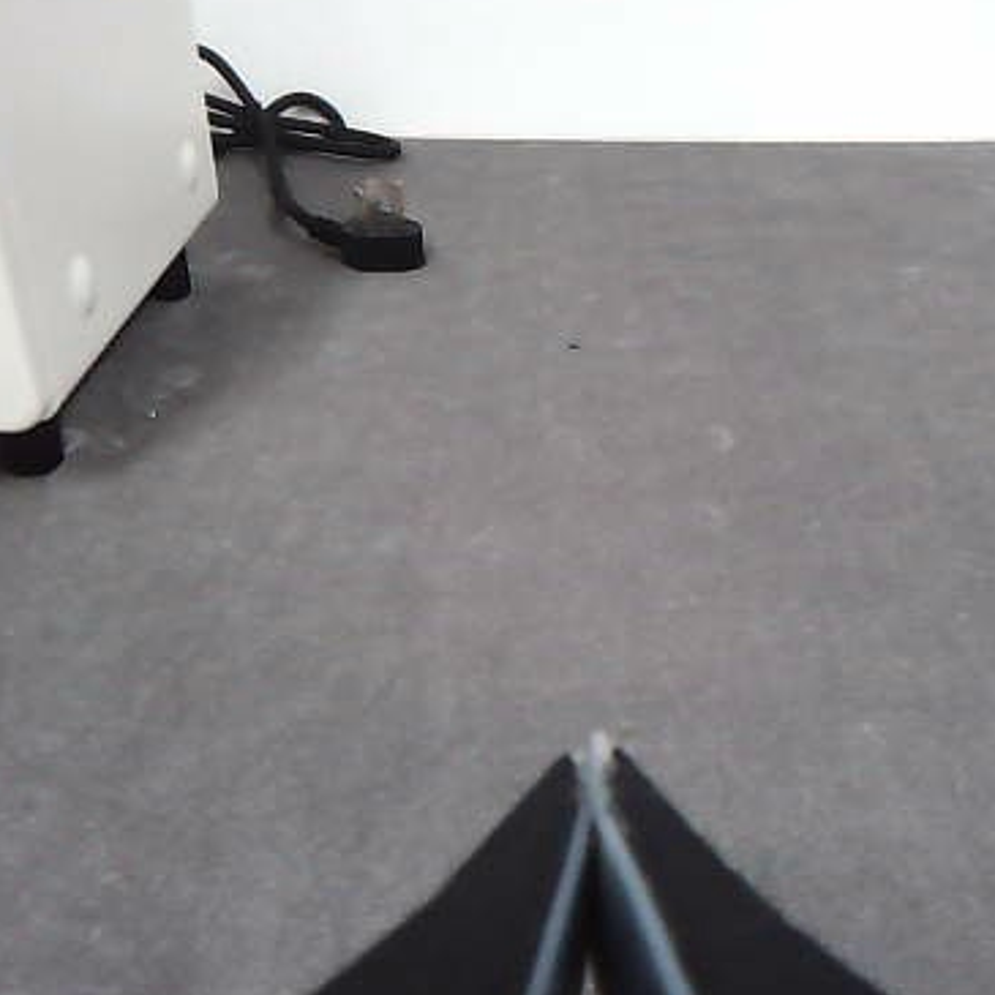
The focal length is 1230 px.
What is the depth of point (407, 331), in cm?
50.3
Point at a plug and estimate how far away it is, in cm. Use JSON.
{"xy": [377, 241], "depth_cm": 55.6}
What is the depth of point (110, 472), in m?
0.400
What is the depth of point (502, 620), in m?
0.344
